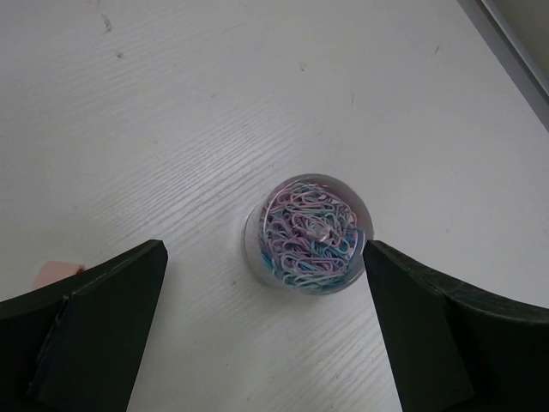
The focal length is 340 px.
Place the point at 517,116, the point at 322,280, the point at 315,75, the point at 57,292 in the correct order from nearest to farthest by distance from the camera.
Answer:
the point at 57,292 < the point at 322,280 < the point at 315,75 < the point at 517,116

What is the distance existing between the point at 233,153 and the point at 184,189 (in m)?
0.04

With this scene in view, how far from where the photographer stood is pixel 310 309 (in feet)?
0.67

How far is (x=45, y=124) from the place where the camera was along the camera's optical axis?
18.5 cm

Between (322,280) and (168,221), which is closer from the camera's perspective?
(322,280)

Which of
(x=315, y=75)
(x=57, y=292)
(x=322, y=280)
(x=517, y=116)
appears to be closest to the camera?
(x=57, y=292)

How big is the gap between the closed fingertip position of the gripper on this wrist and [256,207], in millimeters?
60

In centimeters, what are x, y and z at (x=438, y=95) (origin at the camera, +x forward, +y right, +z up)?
(25.8, 12.5, 8.9)

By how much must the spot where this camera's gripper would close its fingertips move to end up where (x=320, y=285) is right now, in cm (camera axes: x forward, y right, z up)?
(1.1, 2.7, -1.9)

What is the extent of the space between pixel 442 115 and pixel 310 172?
0.396 ft

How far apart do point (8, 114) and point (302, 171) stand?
17.0 centimetres

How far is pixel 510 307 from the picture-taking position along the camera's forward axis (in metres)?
0.07

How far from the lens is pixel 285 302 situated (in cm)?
20.1

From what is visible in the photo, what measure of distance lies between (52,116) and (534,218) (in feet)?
1.12

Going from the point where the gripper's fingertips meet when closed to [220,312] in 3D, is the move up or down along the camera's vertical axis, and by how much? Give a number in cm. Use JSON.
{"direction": "down", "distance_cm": 4.2}

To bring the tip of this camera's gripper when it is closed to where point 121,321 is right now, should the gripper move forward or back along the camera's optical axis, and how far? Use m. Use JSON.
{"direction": "back", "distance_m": 0.041}

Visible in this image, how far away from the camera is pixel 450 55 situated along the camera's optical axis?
26.8 cm

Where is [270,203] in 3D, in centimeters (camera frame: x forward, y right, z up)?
(15.9, -0.3, 0.3)

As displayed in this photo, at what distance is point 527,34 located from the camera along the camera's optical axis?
0.991 feet

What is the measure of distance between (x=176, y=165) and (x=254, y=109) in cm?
6.2

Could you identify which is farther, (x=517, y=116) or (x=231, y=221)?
(x=517, y=116)

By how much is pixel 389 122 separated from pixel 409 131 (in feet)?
0.06

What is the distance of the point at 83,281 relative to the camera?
9.6 cm

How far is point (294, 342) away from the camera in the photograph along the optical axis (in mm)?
198

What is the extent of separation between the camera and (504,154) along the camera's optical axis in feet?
0.87

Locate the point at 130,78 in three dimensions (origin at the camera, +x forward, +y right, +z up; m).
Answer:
(0.201, -0.088, 0.080)

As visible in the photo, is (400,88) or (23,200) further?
(400,88)
